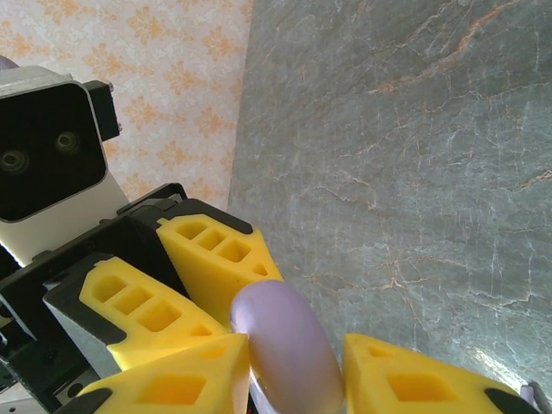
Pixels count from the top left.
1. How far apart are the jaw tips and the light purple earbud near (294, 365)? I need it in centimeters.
Approximately 0.9 centimeters
